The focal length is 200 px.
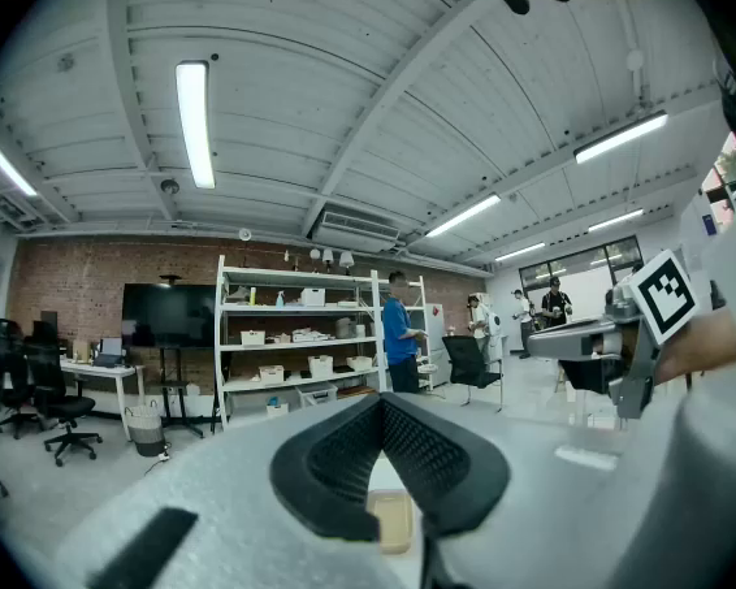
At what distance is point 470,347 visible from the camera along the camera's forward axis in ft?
6.548

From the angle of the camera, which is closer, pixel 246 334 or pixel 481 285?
pixel 246 334

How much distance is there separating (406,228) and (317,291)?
7.033 ft

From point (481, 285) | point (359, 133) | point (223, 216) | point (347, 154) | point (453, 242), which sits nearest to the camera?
point (359, 133)

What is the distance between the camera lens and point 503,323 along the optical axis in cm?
556.4

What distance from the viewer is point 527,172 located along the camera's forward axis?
1840 mm

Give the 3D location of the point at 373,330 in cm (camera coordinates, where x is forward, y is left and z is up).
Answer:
(295.0, -8.8, -55.4)

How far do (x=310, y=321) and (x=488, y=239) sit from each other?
13.989ft

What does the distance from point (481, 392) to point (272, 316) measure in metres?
3.358

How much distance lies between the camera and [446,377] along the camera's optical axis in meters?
3.310

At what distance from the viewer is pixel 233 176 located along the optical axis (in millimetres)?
1832

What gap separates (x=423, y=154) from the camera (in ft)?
6.187

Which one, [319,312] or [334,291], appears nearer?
[319,312]

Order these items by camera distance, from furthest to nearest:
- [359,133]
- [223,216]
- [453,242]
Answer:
[453,242], [223,216], [359,133]

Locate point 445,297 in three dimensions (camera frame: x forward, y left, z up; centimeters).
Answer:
(474.4, -195.0, -6.2)

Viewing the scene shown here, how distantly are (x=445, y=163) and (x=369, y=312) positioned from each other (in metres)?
2.249

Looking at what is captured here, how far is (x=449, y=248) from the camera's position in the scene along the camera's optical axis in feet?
15.033

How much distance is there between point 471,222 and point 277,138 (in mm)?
3392

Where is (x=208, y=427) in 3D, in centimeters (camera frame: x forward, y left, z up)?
(176.2, 197.4, -161.9)

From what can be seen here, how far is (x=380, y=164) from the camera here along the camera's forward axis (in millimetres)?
2034

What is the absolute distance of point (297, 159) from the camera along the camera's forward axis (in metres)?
1.833

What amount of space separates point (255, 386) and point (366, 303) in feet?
7.131

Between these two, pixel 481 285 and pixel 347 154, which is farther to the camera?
pixel 481 285
